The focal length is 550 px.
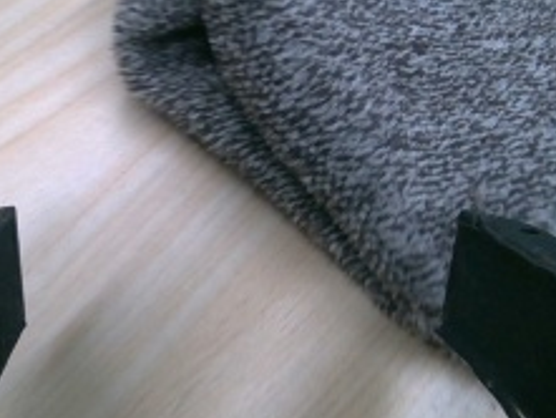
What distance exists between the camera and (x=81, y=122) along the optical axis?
132 mm

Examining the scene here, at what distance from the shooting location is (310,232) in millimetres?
128

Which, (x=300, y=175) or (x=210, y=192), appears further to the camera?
(x=210, y=192)

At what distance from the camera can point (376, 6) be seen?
0.395 ft

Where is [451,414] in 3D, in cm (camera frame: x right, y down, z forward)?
(3.5, 4.2, 11.9)

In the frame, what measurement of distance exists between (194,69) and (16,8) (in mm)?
63

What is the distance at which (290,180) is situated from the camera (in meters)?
0.12

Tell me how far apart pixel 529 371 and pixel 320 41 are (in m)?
0.07

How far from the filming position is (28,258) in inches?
4.53

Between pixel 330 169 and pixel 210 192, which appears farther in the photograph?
pixel 210 192

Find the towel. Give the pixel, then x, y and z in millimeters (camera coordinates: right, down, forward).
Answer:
[433, 71], at (31, -28, 118)

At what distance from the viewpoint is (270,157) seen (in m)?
0.12

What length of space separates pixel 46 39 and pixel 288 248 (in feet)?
0.28

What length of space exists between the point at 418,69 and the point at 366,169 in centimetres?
2.8

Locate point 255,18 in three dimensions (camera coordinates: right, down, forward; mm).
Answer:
(-5, -36, 105)

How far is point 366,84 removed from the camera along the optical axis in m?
0.11

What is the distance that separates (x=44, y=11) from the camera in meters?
0.14
